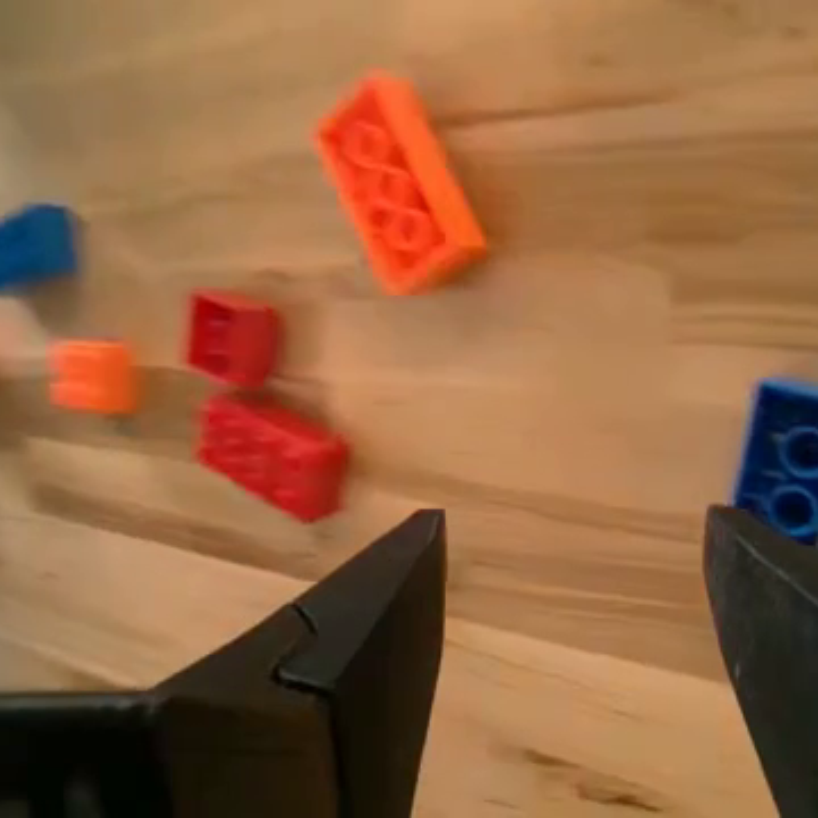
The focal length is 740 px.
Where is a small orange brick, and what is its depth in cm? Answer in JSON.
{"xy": [94, 385], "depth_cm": 34.1}
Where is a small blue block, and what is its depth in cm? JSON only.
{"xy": [814, 435], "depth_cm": 19.7}
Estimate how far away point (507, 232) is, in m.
0.247
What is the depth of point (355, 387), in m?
0.289
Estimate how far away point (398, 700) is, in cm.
7.9
